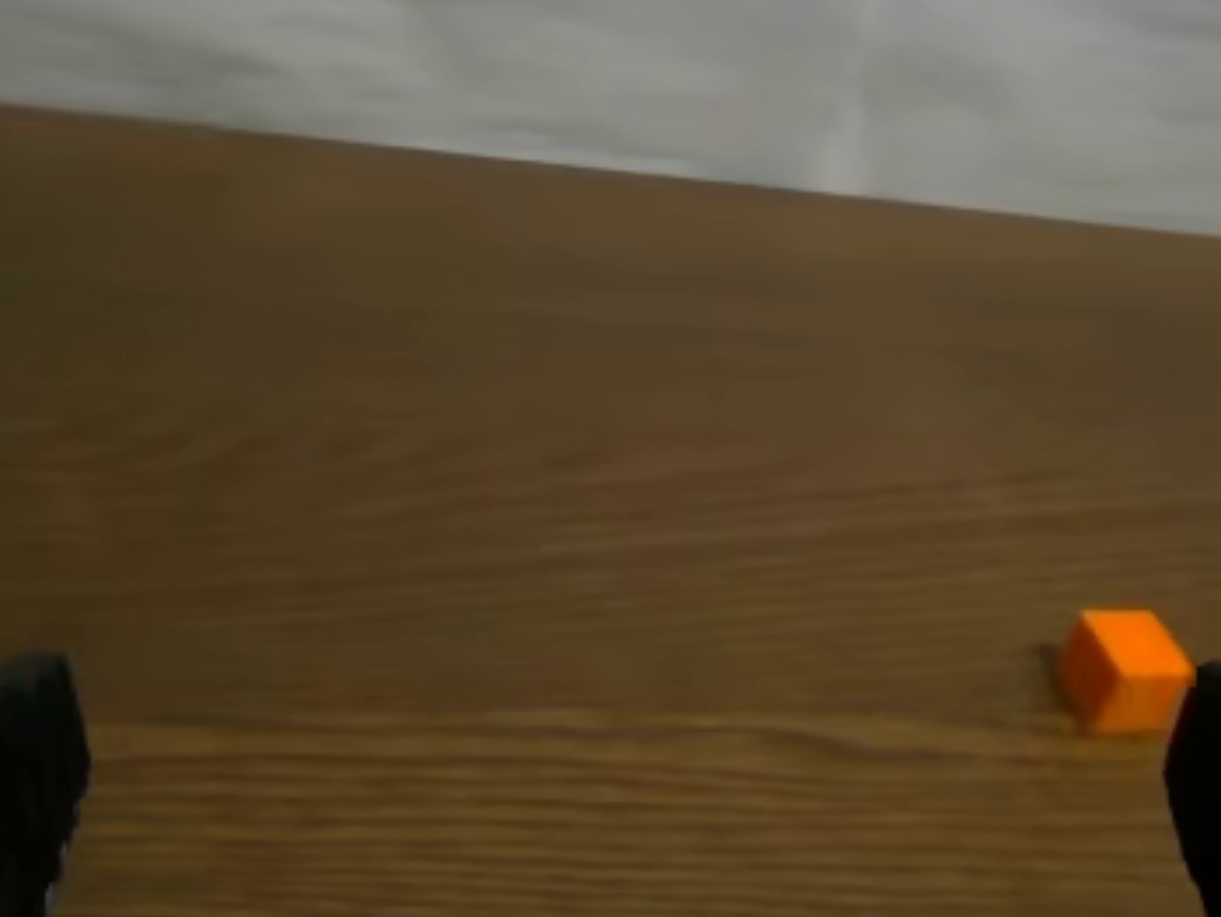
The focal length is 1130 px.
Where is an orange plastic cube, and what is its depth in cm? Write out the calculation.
Pixel: (1121, 664)
Edge pixels: (1125, 611), (1125, 733)
Size in pixels = 733 - 611 = 122 px
True size ≈ 3.6 cm
Distance from the camera = focal length * true size / size in pixels = 1130 * 3.6 / 122 = 33.3 cm
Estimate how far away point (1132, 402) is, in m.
0.53
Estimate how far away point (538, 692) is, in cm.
32.4
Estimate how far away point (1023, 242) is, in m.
0.67
